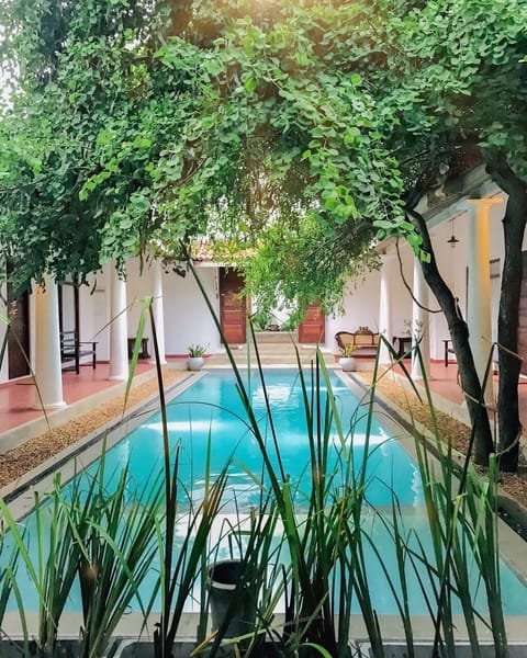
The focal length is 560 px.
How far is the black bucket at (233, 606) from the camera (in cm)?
140.6
